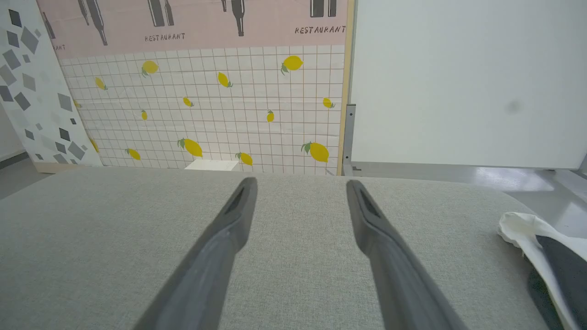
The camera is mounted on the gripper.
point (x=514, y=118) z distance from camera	37.1 inches
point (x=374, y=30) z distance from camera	34.9 inches
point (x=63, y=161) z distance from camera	48.6 inches
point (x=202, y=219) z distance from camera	13.4 inches
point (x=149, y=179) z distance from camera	18.8 inches
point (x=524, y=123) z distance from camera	37.2 inches
